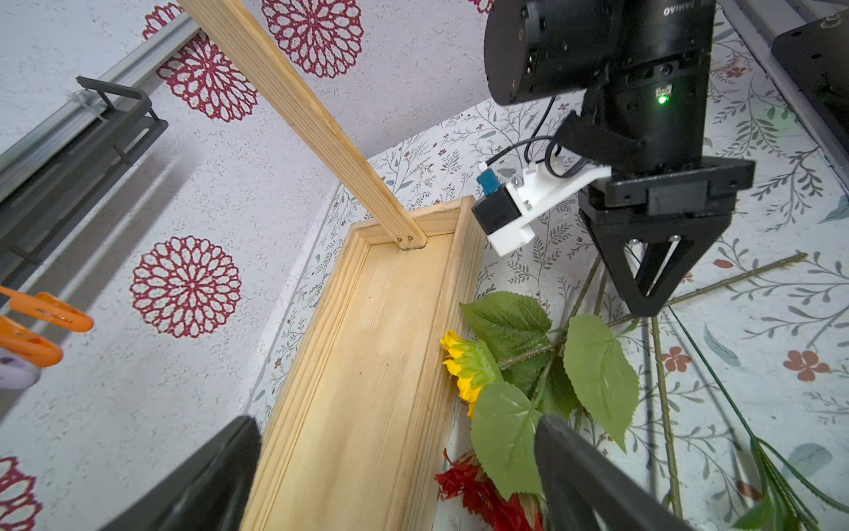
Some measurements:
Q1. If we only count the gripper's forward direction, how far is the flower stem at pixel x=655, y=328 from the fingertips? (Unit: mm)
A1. 135 mm

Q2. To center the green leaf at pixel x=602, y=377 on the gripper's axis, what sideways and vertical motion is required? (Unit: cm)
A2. right 13.5 cm, down 6.7 cm

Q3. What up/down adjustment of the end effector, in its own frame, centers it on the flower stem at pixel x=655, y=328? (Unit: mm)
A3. down 69 mm

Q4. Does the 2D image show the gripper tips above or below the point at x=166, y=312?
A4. below

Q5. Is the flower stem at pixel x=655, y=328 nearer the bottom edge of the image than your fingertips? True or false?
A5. false

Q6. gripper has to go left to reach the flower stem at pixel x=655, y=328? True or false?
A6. false

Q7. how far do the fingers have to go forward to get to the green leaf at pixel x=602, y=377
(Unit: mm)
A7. 84 mm

